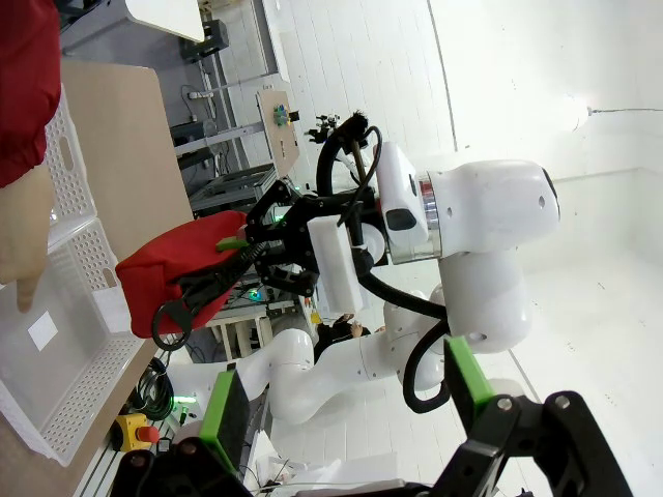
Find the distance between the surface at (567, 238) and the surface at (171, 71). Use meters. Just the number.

4.81

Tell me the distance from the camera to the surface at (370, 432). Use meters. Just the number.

2.77

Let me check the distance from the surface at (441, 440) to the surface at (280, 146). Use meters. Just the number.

2.41

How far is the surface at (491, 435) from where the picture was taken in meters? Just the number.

0.08

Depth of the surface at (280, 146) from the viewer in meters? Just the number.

2.46

